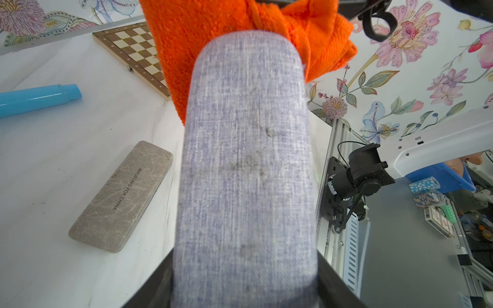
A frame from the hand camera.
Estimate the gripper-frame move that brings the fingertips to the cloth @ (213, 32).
left: 1.6 cm, up: 9.9 cm and forward: 4.3 cm
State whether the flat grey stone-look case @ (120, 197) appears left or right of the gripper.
left
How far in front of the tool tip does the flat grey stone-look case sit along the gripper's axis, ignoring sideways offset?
approx. 14.0 cm
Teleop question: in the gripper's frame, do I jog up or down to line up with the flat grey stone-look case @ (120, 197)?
down
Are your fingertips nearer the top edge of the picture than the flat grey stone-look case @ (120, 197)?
no
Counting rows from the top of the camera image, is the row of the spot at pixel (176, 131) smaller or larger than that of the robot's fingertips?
smaller
